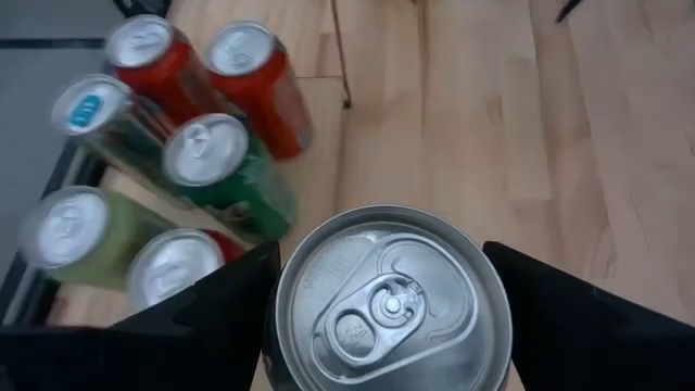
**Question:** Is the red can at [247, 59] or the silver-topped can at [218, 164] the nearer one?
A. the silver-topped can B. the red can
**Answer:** A. the silver-topped can

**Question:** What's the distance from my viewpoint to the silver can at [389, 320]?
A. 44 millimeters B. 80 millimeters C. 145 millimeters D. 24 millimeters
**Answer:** B. 80 millimeters

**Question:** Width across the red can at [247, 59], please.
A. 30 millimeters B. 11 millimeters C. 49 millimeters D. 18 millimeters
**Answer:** C. 49 millimeters

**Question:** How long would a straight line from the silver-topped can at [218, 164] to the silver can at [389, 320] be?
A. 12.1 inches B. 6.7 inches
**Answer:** B. 6.7 inches

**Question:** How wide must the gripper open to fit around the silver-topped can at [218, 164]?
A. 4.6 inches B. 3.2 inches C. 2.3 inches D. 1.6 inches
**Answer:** C. 2.3 inches

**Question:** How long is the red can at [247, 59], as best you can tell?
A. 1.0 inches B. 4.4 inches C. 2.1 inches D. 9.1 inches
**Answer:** B. 4.4 inches

